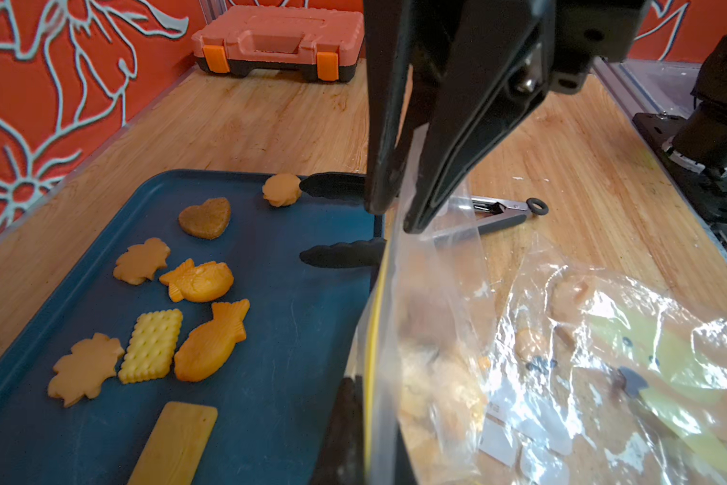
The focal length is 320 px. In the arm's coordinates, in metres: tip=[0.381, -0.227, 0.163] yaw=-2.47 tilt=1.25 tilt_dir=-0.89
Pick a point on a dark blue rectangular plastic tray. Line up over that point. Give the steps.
Dark blue rectangular plastic tray: pixel (20, 452)
Going straight down, the gripper lands at: (376, 476)
Error right in the picture ≈ -0.223 m
Error up in the picture ≈ 0.011 m
Picture right, in the arm's axes = (cos(yaw), sin(yaw)) = (cos(-2.47), sin(-2.47)) = (-0.783, -0.622)
Picture up, in the arm's axes = (-sin(yaw), cos(yaw)) = (0.622, -0.783)
Move = error right · picture right + error up · picture up = -0.223 · (-0.783, -0.622) + 0.011 · (0.622, -0.783) = (0.181, 0.130) m
New position = tip + move = (0.381, -0.227) + (0.181, 0.130) = (0.562, -0.097) m
Length of the move = √(0.181² + 0.130²) = 0.223 m
Lined up before moving (within 0.02 m)? 0.223 ≥ 0.02, so no
